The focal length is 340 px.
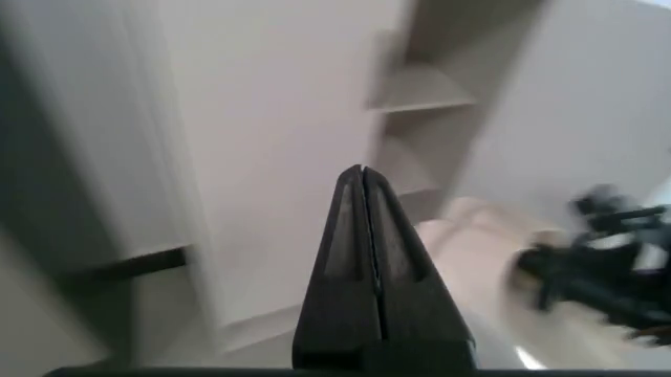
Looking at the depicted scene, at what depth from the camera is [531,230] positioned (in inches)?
16.74
